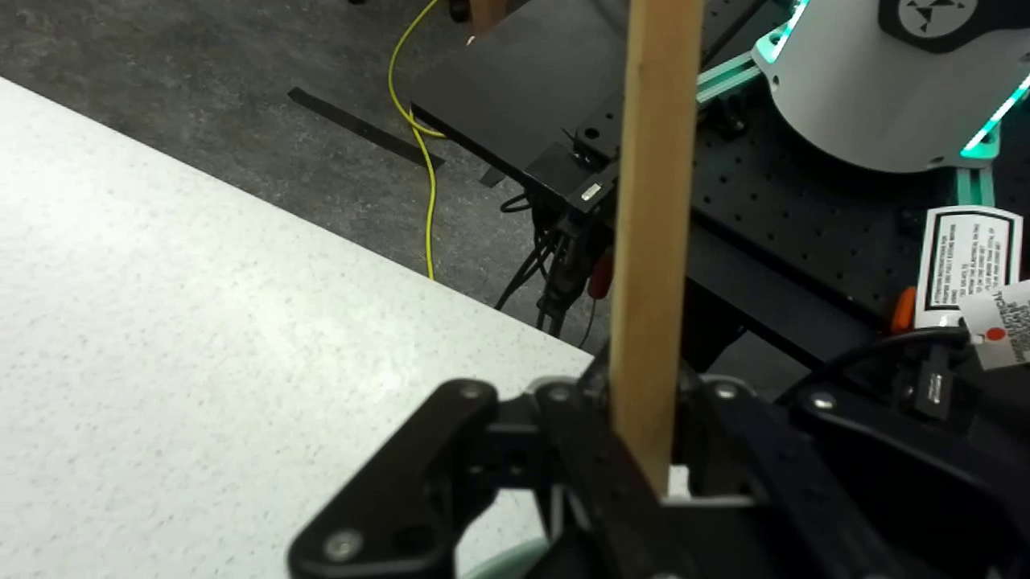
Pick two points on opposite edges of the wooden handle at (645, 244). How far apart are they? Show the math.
Actual size ≈ 1.6 cm
Edges: (616, 243), (686, 247)
Apparent size = sqrt((686 - 616)^2 + (247 - 243)^2) = 70 px
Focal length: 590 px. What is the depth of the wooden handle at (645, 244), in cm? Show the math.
Depth = focal length * actual size / apparent size = 590 * 1.6 / 70 = 13.5 cm
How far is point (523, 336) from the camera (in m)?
0.298
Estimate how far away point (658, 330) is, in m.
0.137
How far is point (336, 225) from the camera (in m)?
1.356
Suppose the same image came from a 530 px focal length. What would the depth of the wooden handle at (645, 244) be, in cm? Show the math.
Depth = focal length * actual size / apparent size = 530 * 1.6 / 70 = 12.1 cm
